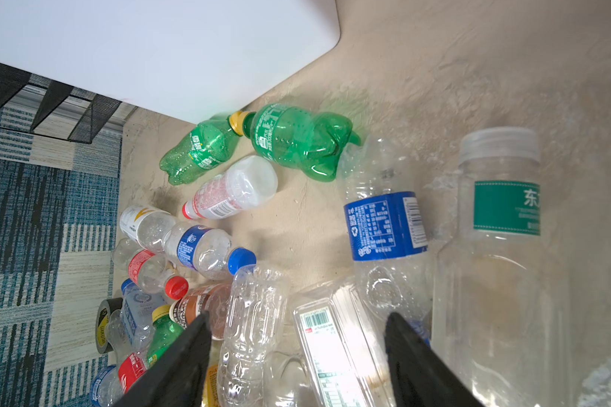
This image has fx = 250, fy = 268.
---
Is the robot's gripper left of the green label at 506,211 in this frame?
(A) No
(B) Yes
(B) Yes
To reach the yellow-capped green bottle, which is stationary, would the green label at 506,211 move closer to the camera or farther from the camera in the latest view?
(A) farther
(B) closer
(A) farther
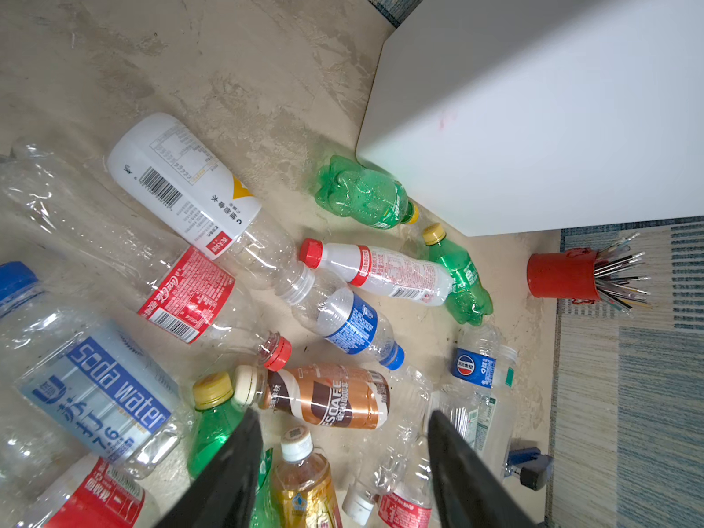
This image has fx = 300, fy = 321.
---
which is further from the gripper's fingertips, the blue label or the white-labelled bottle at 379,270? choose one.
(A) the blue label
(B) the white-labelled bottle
(B) the white-labelled bottle
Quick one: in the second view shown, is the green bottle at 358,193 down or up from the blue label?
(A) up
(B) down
(A) up
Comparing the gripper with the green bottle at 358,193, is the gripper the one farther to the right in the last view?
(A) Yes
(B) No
(B) No
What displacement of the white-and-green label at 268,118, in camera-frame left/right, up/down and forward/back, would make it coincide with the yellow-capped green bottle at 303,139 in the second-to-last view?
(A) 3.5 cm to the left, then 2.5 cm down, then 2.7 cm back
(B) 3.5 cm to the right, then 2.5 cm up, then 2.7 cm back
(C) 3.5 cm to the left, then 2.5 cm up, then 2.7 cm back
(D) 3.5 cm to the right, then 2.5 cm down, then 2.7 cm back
(D) 3.5 cm to the right, then 2.5 cm down, then 2.7 cm back
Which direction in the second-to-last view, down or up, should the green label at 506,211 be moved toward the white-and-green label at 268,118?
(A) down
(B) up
(B) up
